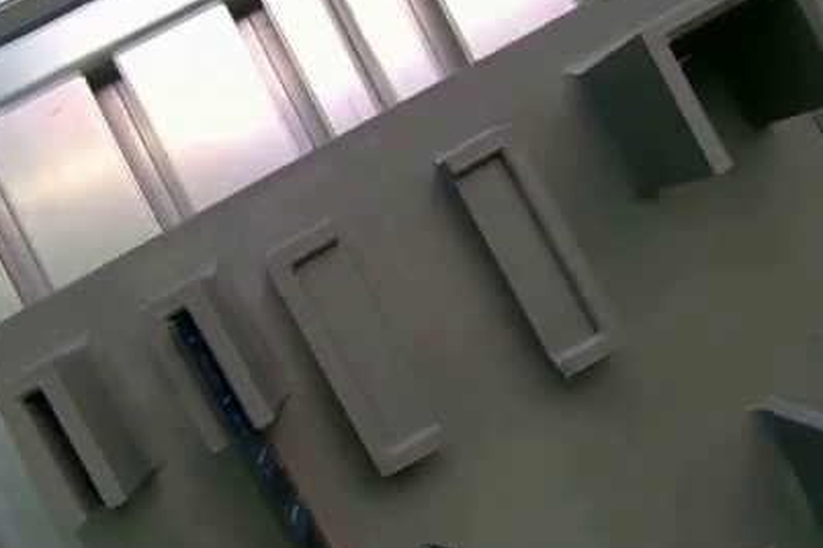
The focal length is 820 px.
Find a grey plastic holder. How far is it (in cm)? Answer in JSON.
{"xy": [504, 197], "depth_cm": 18.8}
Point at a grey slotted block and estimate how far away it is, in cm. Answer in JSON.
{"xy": [760, 52], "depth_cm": 18.0}
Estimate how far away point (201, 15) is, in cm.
20.1
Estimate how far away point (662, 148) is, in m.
0.176
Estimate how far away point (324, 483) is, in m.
0.197
